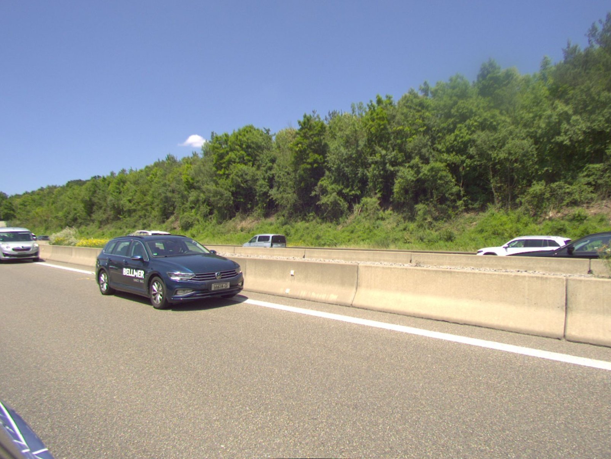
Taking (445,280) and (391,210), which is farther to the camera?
(391,210)

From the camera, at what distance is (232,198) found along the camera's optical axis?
62.4 meters

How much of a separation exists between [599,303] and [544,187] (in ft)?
95.5

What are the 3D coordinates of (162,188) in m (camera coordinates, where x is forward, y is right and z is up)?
(72.88, -27.13, 7.57)

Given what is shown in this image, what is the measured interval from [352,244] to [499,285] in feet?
106

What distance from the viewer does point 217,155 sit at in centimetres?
6152

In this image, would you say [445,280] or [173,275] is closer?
[445,280]

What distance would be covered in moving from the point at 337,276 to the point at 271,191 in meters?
45.8

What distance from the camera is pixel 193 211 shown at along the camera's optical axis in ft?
212

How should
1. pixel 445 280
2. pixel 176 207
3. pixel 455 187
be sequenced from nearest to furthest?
pixel 445 280
pixel 455 187
pixel 176 207

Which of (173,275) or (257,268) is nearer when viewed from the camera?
(173,275)

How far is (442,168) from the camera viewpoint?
34710mm

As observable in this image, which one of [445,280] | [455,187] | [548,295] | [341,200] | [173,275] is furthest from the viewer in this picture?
[341,200]

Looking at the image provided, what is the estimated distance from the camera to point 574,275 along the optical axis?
6207mm

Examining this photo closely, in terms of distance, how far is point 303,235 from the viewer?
45.1 meters

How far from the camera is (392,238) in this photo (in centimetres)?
3675

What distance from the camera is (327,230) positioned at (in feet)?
141

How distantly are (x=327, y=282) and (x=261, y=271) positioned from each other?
6.83 ft

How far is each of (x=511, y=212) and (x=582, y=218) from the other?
16.5 feet

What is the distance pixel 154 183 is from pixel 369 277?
78.1 metres

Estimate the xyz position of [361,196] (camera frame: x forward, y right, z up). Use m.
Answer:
(45.96, 6.73, 3.87)

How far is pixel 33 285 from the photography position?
11.8 metres

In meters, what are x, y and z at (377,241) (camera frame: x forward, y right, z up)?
(37.51, 7.15, -1.14)
